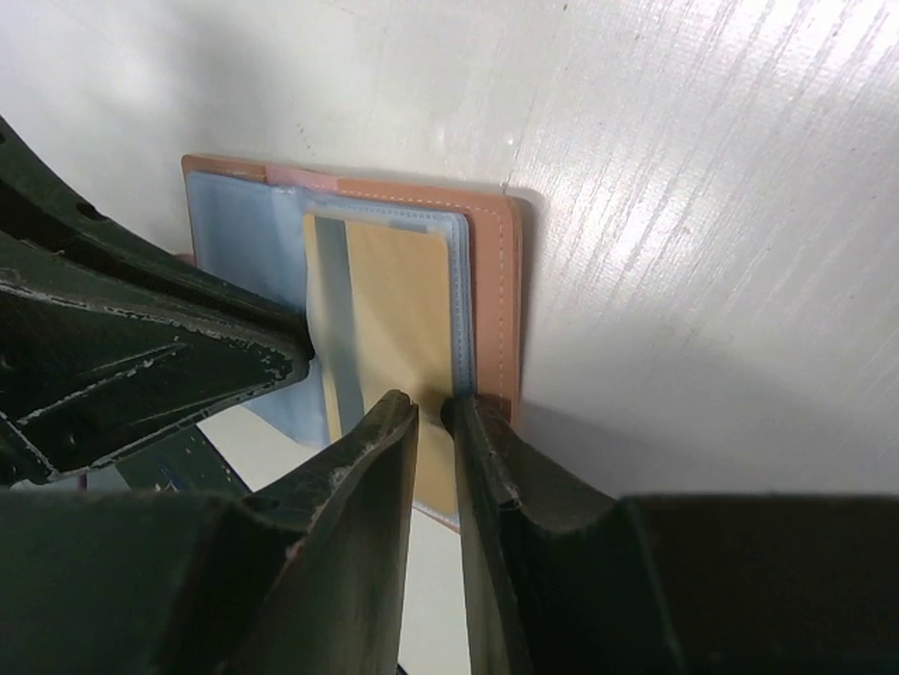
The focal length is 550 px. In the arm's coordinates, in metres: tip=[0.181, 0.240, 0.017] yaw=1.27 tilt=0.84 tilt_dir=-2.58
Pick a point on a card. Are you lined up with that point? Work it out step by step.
Card: pixel (392, 317)
Going straight down, the gripper lands at: (445, 397)
Gap right in the image ≈ -0.018 m
Gap up in the image ≈ 0.020 m
Image right, in the arm's axes = (cos(yaw), sin(yaw)) = (cos(1.27), sin(1.27)) = (0.296, 0.955)
Image up, in the arm's axes = (-sin(yaw), cos(yaw)) = (-0.955, 0.296)
Move = gap right × image right + gap up × image up = -0.018 × (0.296, 0.955) + 0.020 × (-0.955, 0.296) = (-0.024, -0.011) m
New position = tip + move = (0.181, 0.240) + (-0.024, -0.011) = (0.157, 0.229) m
Length of the move = √((-0.024)² + (-0.011)²) = 0.026 m
Lined up (within 0.02 m)? 0.026 ≥ 0.02, so no
